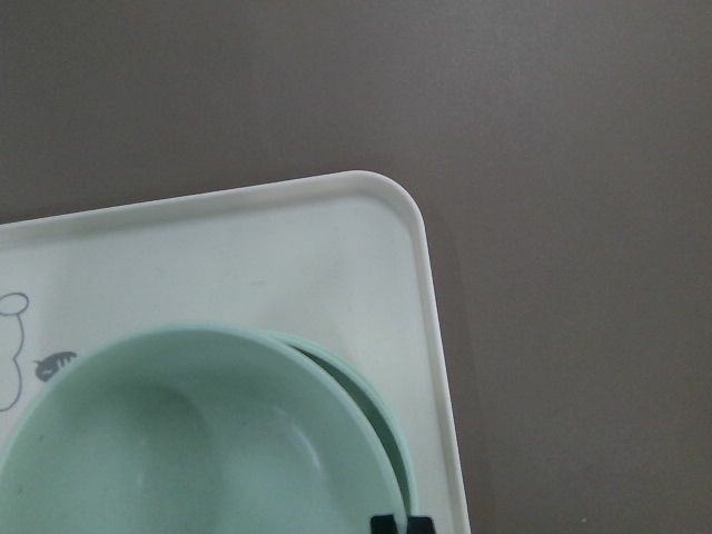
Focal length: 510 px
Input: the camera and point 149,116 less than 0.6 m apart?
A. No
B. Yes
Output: B. Yes
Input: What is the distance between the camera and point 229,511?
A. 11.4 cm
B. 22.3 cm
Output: B. 22.3 cm
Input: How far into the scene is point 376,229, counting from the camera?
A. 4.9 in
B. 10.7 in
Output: B. 10.7 in
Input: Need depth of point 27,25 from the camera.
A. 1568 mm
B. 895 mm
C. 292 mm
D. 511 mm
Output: C. 292 mm
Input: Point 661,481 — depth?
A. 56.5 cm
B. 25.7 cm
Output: B. 25.7 cm
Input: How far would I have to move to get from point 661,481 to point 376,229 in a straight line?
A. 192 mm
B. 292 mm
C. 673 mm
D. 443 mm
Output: A. 192 mm
